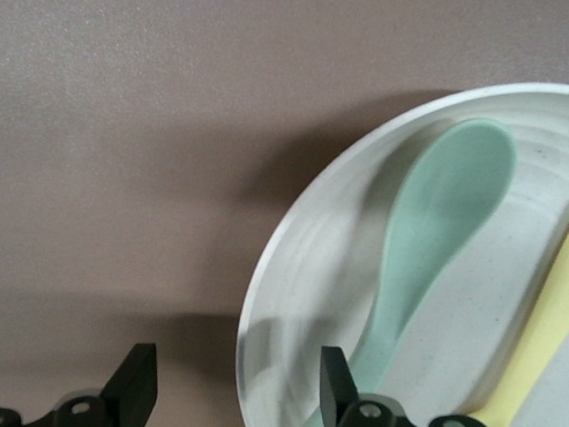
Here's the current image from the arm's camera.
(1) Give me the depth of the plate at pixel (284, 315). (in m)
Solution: Approx. 0.179 m.
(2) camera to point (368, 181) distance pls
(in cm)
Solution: Approx. 17.6 cm.
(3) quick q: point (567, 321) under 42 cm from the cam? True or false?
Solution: True.
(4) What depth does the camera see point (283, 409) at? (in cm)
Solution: Approx. 18.4 cm.
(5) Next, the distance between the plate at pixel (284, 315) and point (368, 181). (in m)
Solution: Approx. 0.063 m.
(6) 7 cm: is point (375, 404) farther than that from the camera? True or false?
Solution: True.
